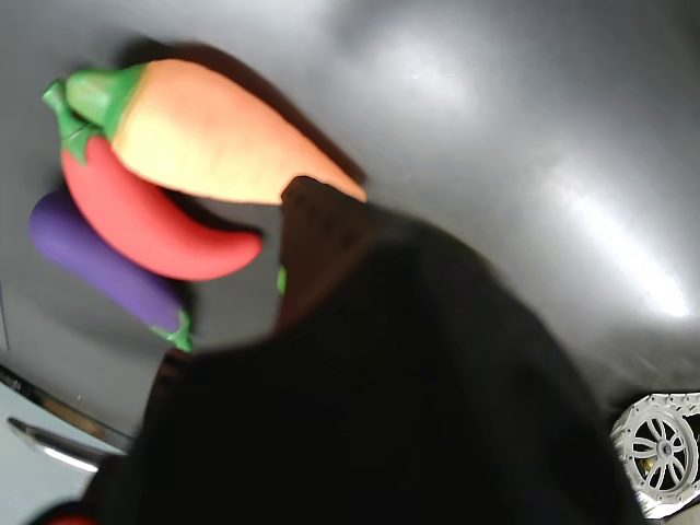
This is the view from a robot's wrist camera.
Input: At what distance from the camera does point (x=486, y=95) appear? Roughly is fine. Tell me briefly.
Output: 180 millimetres or so.
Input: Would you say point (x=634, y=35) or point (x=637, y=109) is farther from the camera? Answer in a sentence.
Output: Point (x=637, y=109) is deeper.
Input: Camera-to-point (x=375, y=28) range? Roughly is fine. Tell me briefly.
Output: Depth: 167 millimetres.
